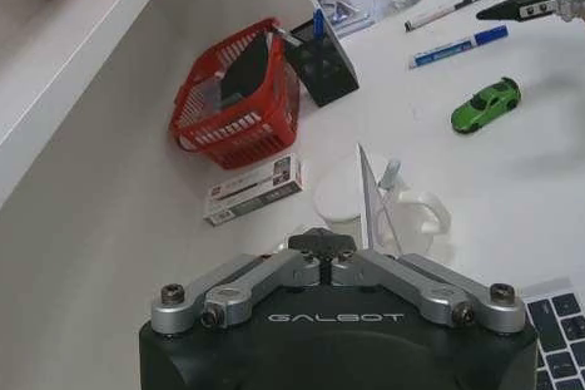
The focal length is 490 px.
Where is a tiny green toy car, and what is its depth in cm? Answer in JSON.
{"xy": [500, 97], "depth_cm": 56.1}
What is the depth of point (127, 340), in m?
0.548
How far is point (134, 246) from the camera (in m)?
0.611
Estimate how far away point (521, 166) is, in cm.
50.1
